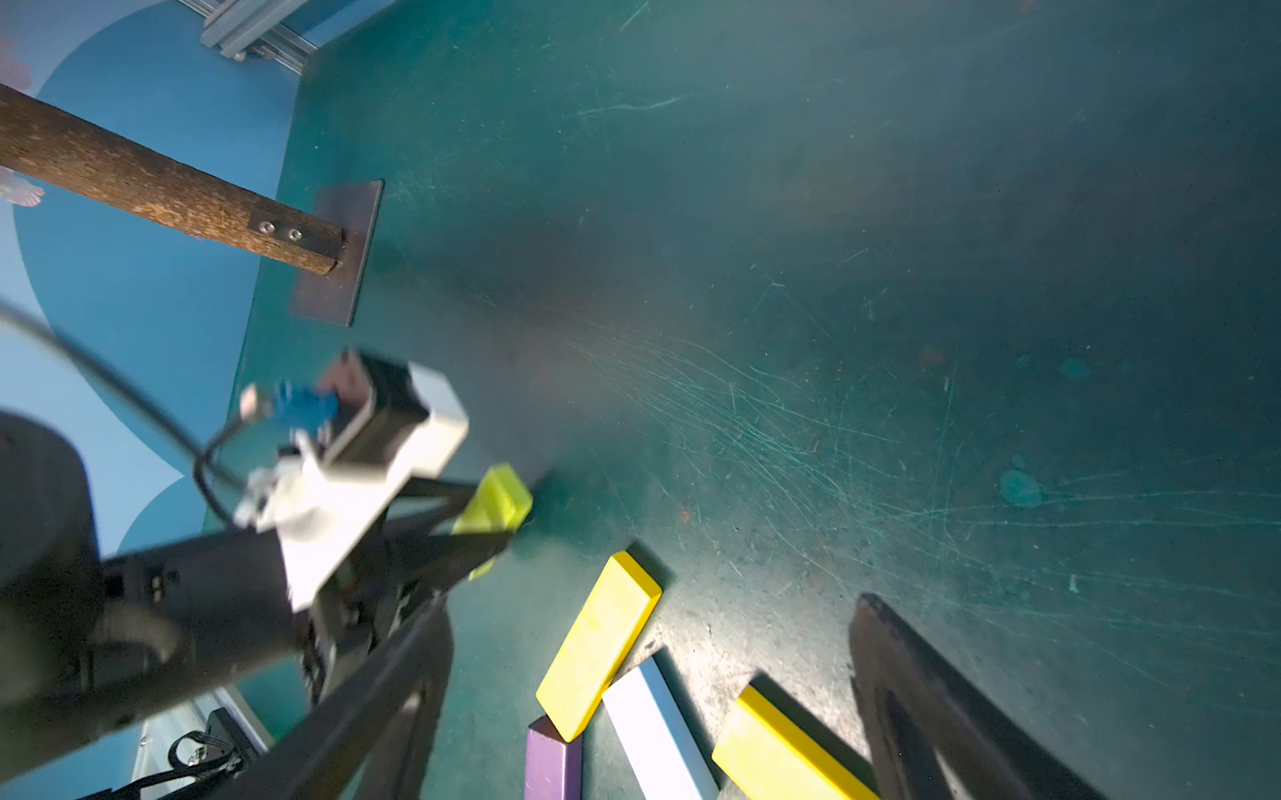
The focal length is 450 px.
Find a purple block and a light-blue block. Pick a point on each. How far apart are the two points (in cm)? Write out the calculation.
Purple block: at (554, 759), depth ≈ 24.2 cm
Light-blue block: at (660, 748), depth ≈ 21.5 cm
Offset across the image ≈ 6.2 cm
Depth offset = 24.2 - 21.5 = 2.7 cm
Straight-line distance = √(offset across the image² + depth offset²) = √(6.2² + 2.7²) = 6.8 cm
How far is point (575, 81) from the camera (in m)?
0.331
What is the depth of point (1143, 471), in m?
0.154
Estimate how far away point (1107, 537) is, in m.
0.156
